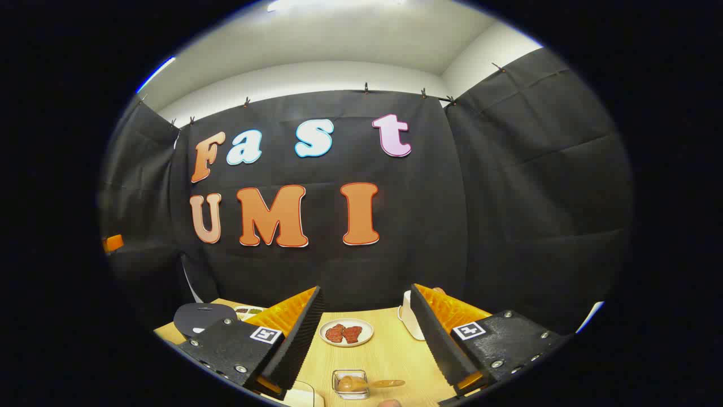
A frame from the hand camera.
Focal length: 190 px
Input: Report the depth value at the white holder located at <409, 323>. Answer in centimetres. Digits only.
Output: 50.0
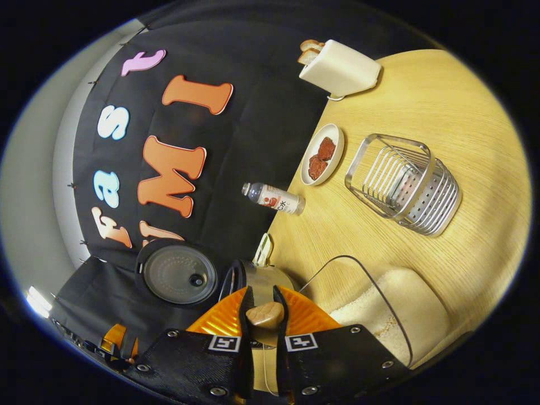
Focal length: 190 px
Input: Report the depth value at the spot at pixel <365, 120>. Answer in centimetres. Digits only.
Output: 36.1
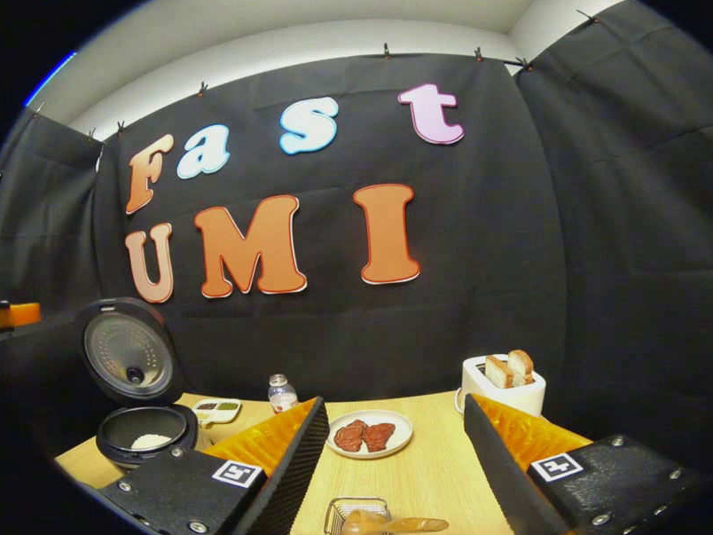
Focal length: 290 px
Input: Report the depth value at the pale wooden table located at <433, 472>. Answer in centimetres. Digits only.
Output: 37.0
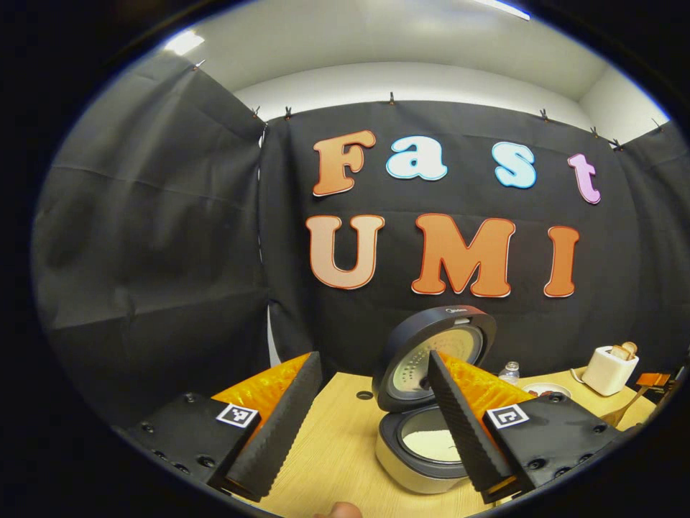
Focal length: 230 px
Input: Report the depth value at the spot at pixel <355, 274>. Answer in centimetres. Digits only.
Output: 83.8
